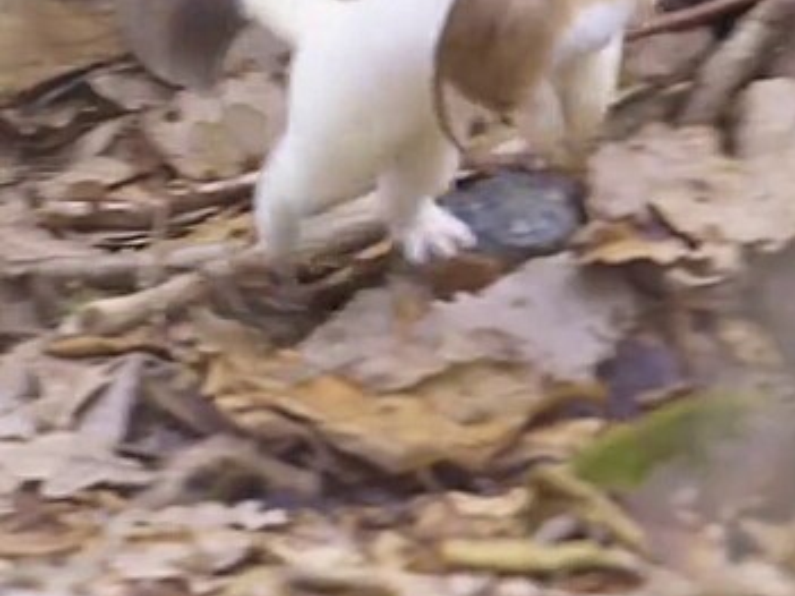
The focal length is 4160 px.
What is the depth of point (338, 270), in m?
1.190
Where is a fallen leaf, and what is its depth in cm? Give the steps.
Position in the image: (479, 327)
Edge pixels: (302, 352), (635, 307)
Size in pixels = √((635 - 302)² + (352 - 307)²) = 336 px
True size ≈ 8.9 cm
Distance = focal length × true size / size in pixels = 4160 × 8.9 / 336 = 110.2 cm
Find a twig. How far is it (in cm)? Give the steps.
Position in the image: (200, 270)
Edge pixels: (73, 316), (381, 225)
Size in pixels = √((381 - 73)² + (316 - 225)²) = 321 px
True size ≈ 9.3 cm
Distance = focal length × true size / size in pixels = 4160 × 9.3 / 321 = 120.5 cm
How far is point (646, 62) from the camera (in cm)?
126.0
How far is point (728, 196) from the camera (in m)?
1.141
